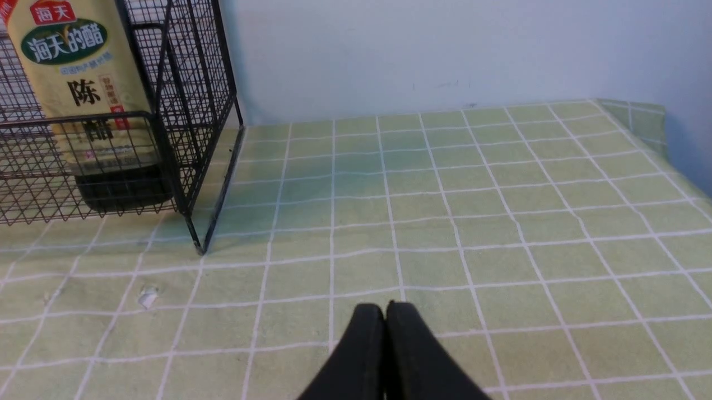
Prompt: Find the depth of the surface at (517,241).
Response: 383 millimetres

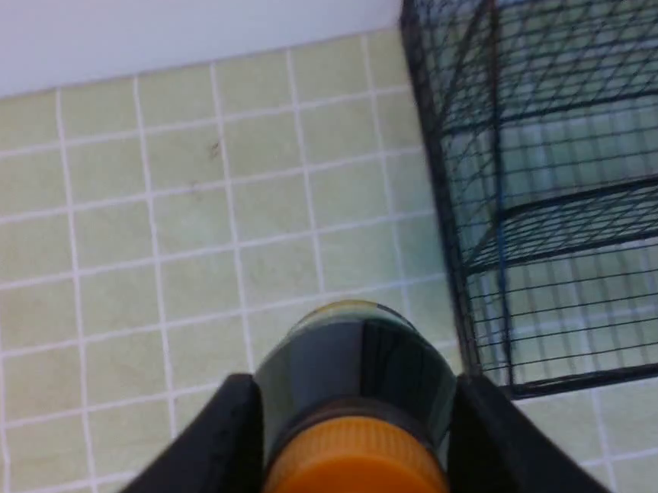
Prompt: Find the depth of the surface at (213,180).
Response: 419 millimetres

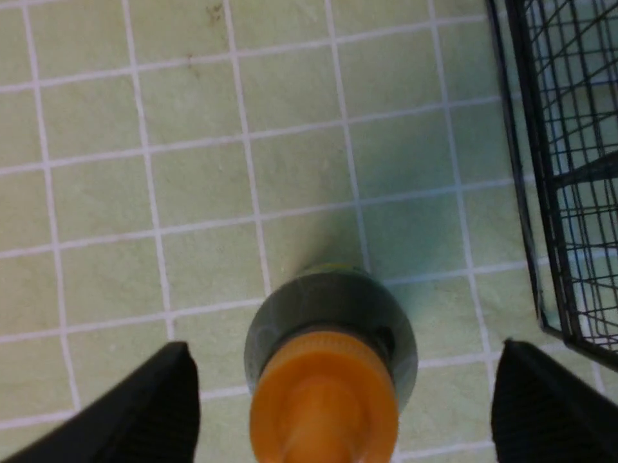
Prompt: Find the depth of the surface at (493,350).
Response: 259 millimetres

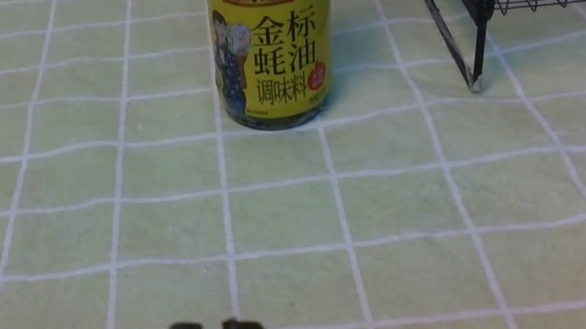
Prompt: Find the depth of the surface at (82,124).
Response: 383 millimetres

